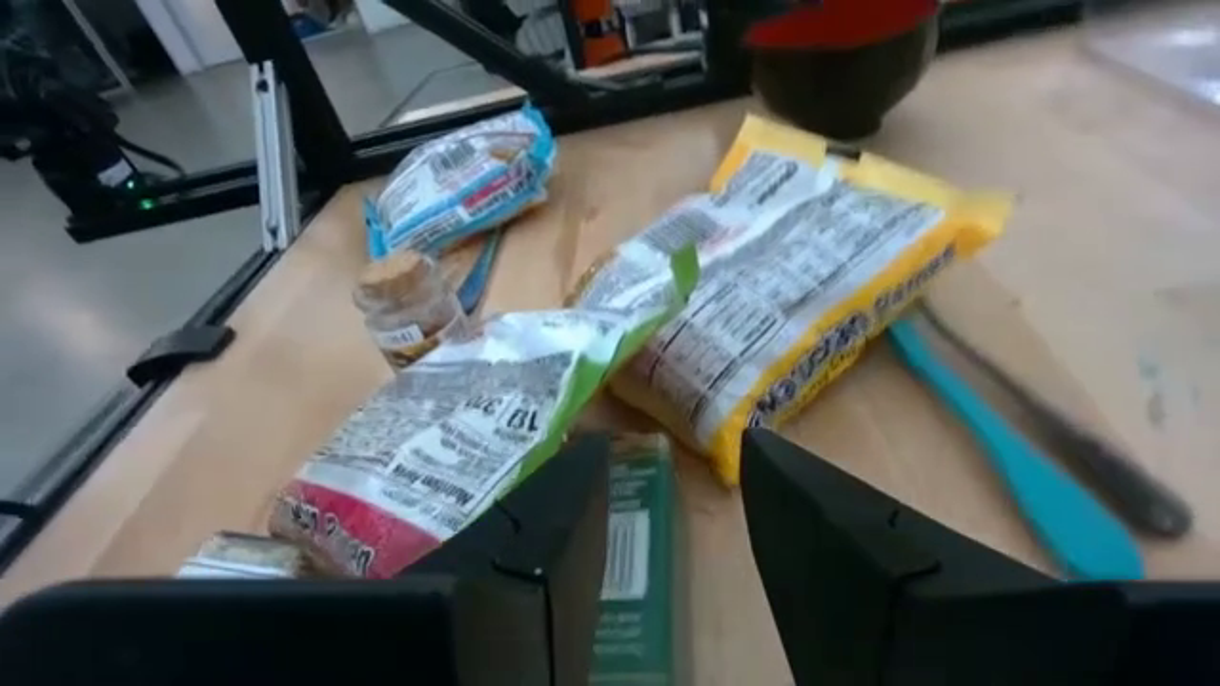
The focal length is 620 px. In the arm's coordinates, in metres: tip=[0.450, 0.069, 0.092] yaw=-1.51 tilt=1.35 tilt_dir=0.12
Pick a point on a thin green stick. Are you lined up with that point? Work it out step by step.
Thin green stick: at (633, 564)
Going straight down, the gripper lands: below the image
Offset right in the image ≈ -0.016 m
Offset up in the image ≈ 0.010 m
Image right, in the arm's axes = (cos(yaw), sin(yaw)) = (cos(-1.51), sin(-1.51)) = (0.061, -0.998)
Image up, in the arm's axes = (-sin(yaw), cos(yaw)) = (0.998, 0.061)
Move = offset right * image right + offset up * image up = -0.016 * (0.061, -0.998) + 0.010 * (0.998, 0.061) = (0.009, 0.017) m
Target = tip + move = (0.450, 0.069) + (0.009, 0.017) = (0.459, 0.086) m
Length of the move = sqrt(0.009^2 + 0.017^2) = 0.019 m
Lined up (within 0.02 m)? 0.019 < 0.02, so yes
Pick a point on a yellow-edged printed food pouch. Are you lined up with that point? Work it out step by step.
Yellow-edged printed food pouch: at (820, 286)
Going straight down, the gripper lands: below the image
Offset right in the image ≈ 0.051 m
Offset up in the image ≈ 0.103 m
Image right, in the arm's axes = (cos(yaw), sin(yaw)) = (cos(-1.51), sin(-1.51)) = (0.061, -0.998)
Image up, in the arm's axes = (-sin(yaw), cos(yaw)) = (0.998, 0.061)
Move = offset right * image right + offset up * image up = 0.051 * (0.061, -0.998) + 0.103 * (0.998, 0.061) = (0.106, -0.045) m
Target = tip + move = (0.450, 0.069) + (0.106, -0.045) = (0.556, 0.024) m
Length of the move = sqrt(0.106^2 + (-0.045)^2) = 0.115 m
Lined up (within 0.02 m)? 0.115 >= 0.02, so no
